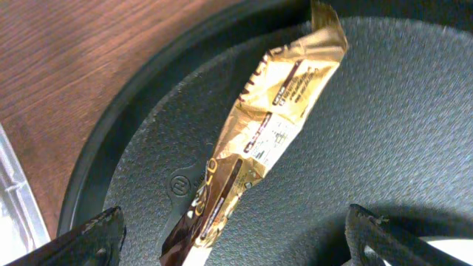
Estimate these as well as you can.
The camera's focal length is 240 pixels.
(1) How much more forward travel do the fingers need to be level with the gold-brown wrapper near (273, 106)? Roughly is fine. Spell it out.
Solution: Sixty-one millimetres
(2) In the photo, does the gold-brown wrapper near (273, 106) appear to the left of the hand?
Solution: No
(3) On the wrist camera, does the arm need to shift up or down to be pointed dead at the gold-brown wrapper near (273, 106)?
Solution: Up
